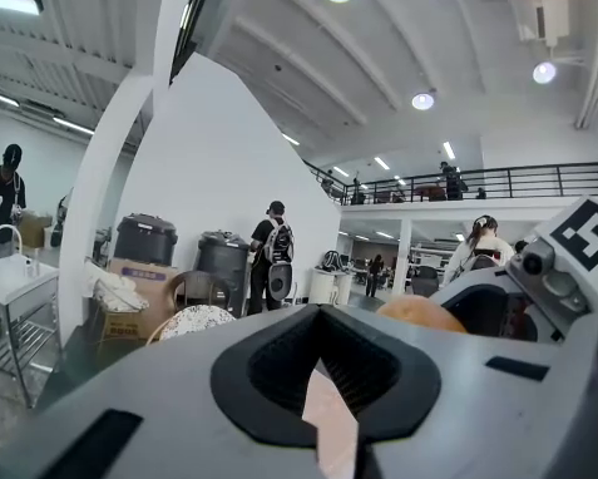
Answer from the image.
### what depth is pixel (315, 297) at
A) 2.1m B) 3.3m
B

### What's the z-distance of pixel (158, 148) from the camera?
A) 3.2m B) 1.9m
B

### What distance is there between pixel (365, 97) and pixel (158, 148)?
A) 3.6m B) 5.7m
B

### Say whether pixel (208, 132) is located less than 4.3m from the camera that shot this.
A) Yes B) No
A

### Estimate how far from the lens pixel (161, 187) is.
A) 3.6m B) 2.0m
B

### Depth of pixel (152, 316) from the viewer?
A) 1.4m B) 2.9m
A

